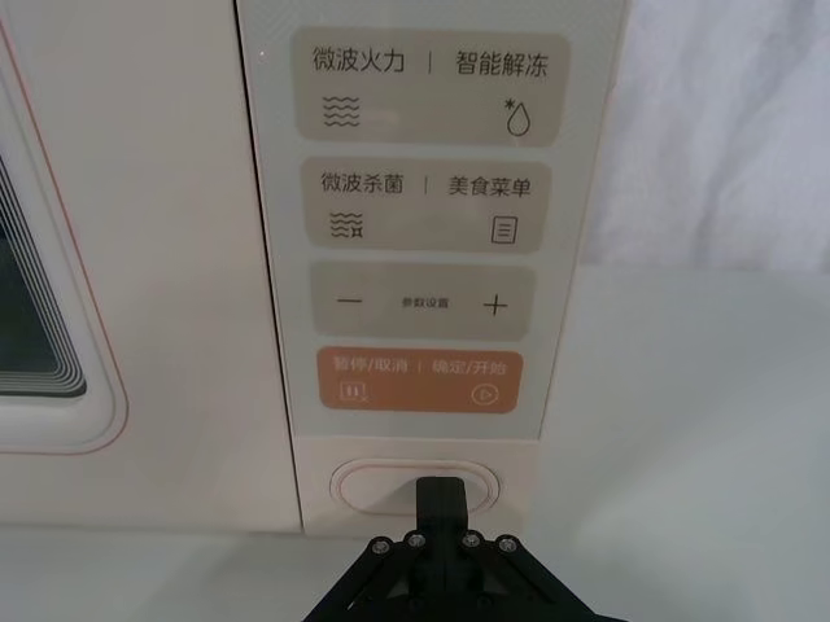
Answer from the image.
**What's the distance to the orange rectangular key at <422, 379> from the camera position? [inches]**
5.9 inches

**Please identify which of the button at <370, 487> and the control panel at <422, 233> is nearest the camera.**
the control panel

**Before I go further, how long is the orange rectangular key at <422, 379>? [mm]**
59 millimeters

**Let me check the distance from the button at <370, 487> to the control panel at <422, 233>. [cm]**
9.4 centimeters

